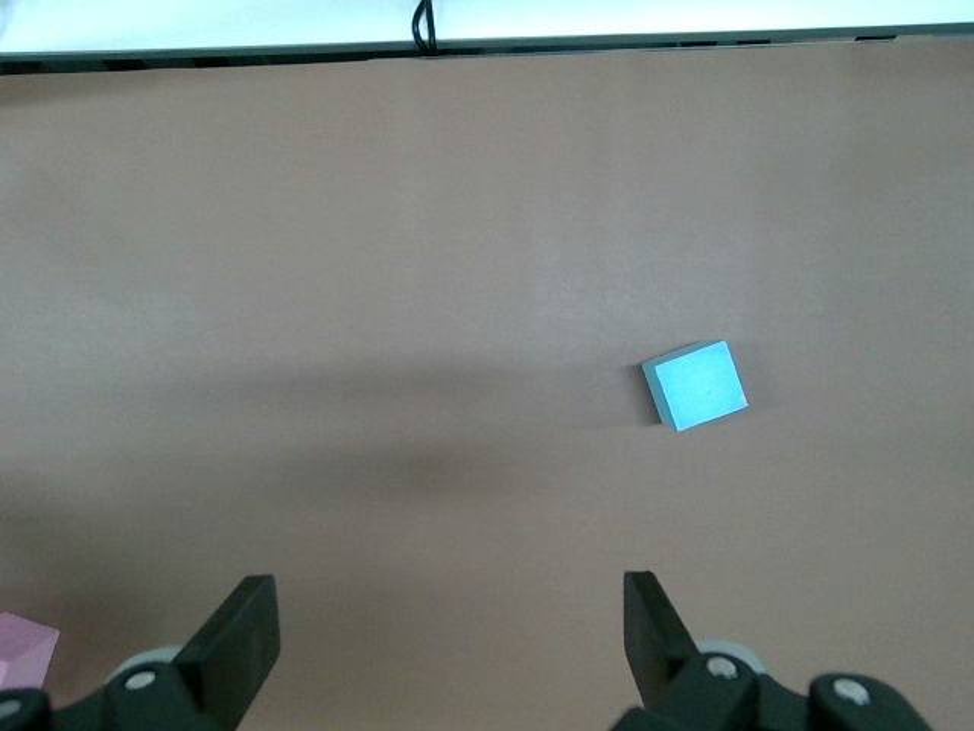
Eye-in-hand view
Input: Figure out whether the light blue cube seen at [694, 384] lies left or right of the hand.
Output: The light blue cube seen at [694, 384] lies to the gripper's right.
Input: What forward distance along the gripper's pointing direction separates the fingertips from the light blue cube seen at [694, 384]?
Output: Counting only the direction the gripper points, the light blue cube seen at [694, 384] is ahead of the jaw tips by 0.323m.
